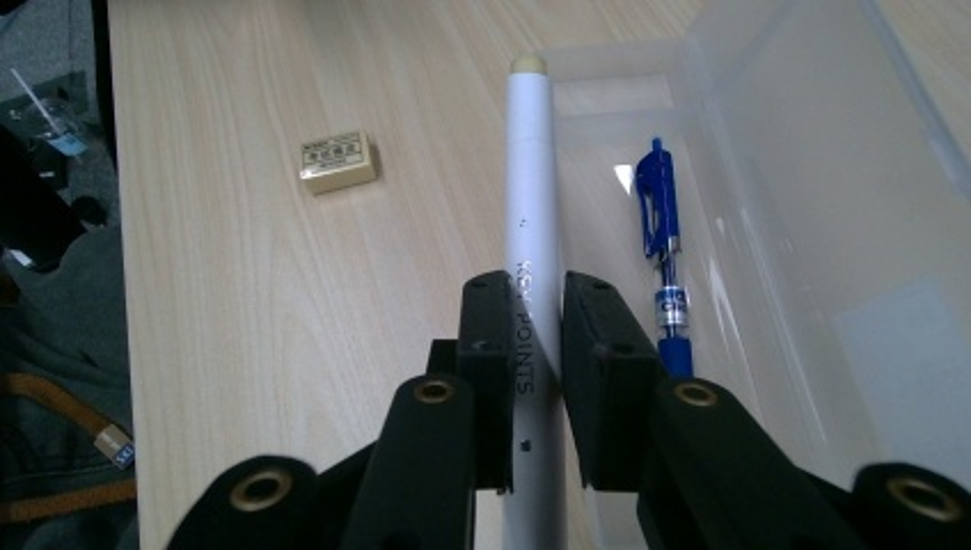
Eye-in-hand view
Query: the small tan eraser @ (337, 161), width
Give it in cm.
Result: ~3.3cm
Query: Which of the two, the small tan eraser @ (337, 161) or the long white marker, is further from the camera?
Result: the small tan eraser
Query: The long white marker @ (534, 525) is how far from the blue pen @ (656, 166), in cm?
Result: ~17.6cm
